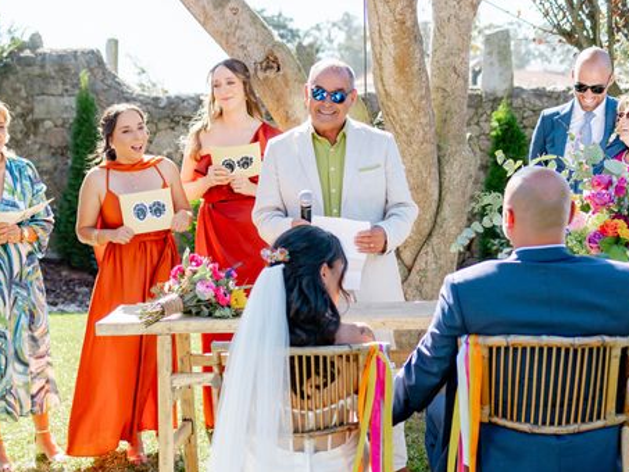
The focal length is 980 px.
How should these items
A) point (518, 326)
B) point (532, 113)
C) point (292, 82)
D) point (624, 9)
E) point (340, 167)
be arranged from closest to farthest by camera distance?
point (518, 326)
point (340, 167)
point (292, 82)
point (624, 9)
point (532, 113)

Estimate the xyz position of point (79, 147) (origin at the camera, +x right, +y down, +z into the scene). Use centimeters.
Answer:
(-303, -114, 1272)

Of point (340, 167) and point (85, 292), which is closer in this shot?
point (340, 167)

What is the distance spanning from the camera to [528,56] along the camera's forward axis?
7346 centimetres

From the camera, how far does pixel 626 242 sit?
12.7ft

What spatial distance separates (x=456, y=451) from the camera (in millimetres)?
3274

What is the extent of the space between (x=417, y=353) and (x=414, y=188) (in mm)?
3185

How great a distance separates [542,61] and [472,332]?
7371 centimetres

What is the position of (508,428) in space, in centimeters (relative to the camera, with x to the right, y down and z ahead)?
(63, 62, 313)

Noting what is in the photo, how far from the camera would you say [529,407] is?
3109mm

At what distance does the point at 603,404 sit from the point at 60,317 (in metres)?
8.16

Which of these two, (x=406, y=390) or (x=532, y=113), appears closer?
(x=406, y=390)

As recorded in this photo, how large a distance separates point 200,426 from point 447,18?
3127 mm

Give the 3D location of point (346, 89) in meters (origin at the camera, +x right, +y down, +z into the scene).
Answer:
(0.15, -0.67, 4.50)

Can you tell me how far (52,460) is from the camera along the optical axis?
5.21m

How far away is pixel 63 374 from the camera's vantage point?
738cm

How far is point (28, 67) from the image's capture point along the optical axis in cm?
1341

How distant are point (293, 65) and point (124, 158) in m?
1.83

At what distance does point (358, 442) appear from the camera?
3321 mm

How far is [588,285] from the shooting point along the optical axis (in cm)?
309

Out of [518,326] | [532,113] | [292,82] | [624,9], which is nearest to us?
[518,326]

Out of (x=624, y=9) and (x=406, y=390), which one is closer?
(x=406, y=390)

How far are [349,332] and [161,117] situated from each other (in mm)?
10290
